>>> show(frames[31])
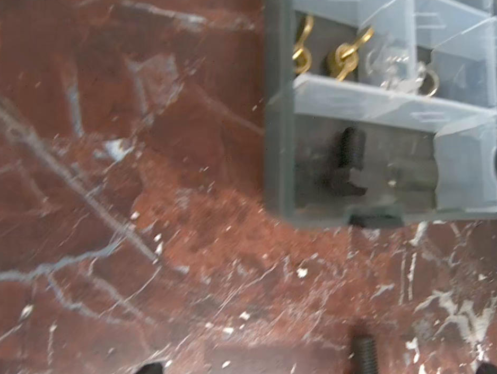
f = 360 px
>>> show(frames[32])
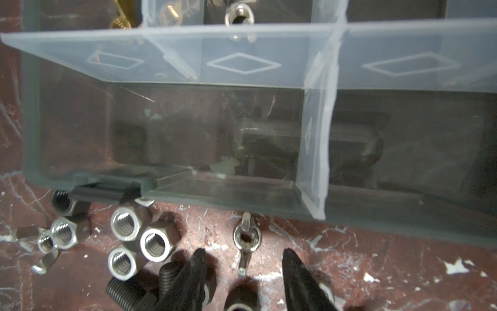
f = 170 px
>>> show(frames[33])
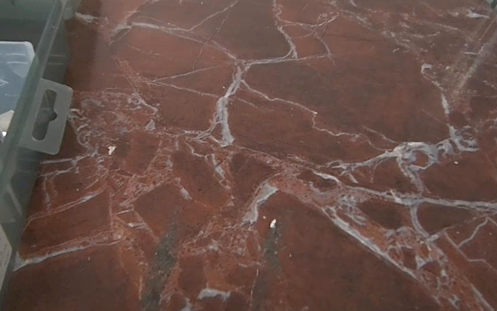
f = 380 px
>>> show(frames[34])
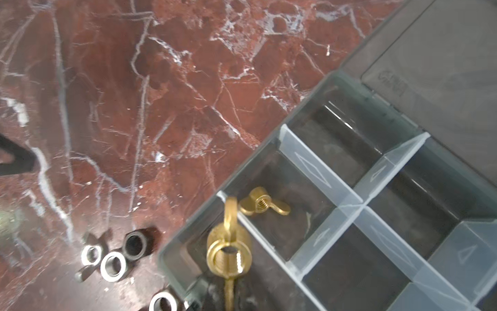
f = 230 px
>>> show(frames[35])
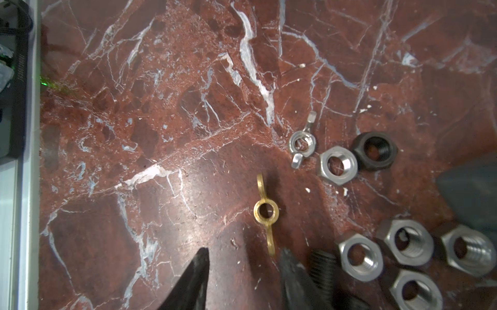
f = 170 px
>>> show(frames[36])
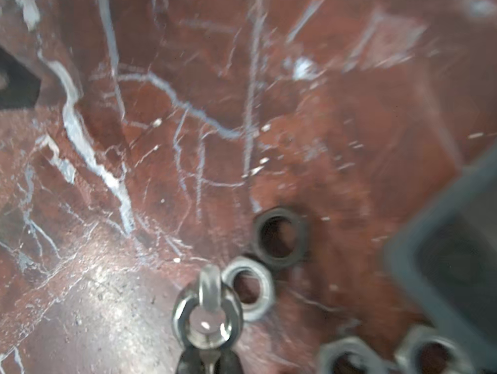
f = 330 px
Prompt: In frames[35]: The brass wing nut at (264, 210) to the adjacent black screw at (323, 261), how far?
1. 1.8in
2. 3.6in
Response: 1

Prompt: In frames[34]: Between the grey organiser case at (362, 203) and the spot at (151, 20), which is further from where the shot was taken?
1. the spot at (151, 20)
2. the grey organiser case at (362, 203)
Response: 1

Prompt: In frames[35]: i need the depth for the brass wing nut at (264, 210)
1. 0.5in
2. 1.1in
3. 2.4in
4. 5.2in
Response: 4

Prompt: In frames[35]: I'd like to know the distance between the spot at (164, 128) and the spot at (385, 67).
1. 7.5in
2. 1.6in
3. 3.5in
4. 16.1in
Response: 1

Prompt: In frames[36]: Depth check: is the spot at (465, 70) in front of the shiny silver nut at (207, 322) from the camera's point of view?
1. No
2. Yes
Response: 1

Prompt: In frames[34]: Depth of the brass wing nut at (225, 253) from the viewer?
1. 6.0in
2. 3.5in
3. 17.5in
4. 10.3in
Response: 2

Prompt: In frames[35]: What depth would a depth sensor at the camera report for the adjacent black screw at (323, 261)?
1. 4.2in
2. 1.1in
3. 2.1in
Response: 1

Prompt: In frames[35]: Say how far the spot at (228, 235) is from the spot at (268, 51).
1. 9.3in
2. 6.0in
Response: 2

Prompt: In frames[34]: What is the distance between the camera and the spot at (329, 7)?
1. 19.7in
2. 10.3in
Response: 2

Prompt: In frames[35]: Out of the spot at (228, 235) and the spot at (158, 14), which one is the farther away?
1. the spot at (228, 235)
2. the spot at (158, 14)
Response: 2

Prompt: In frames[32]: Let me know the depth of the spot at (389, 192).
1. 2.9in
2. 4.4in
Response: 2

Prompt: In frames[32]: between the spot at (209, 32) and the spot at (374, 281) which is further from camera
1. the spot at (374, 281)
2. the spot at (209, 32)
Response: 1

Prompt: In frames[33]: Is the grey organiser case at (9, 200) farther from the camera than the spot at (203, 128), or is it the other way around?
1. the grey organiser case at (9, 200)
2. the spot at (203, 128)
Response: 2

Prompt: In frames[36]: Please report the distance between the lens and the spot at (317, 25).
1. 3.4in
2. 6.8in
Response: 2

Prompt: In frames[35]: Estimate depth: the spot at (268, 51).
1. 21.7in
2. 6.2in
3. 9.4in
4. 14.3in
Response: 2

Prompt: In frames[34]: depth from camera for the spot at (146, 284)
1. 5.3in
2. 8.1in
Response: 2

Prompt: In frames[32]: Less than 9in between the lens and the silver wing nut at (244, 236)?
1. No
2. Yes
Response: 2

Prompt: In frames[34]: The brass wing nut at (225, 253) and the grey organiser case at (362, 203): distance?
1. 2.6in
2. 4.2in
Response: 2

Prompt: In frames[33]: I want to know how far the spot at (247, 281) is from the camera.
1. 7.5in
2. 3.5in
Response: 1

